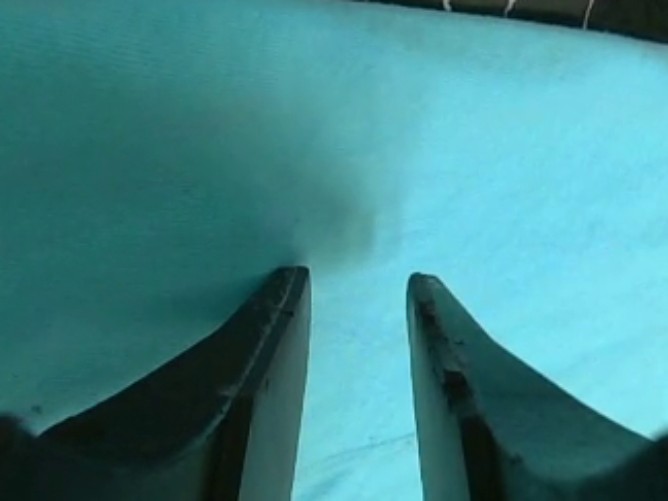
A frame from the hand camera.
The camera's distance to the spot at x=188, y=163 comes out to 122 mm.
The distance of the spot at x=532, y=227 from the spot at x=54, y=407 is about 115 mm.
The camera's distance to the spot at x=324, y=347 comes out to 167 mm.
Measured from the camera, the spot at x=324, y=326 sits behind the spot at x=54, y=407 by 32 mm.
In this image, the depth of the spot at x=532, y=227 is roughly 193 mm.
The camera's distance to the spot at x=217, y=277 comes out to 137 mm.
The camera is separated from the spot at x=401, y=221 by 161 mm.
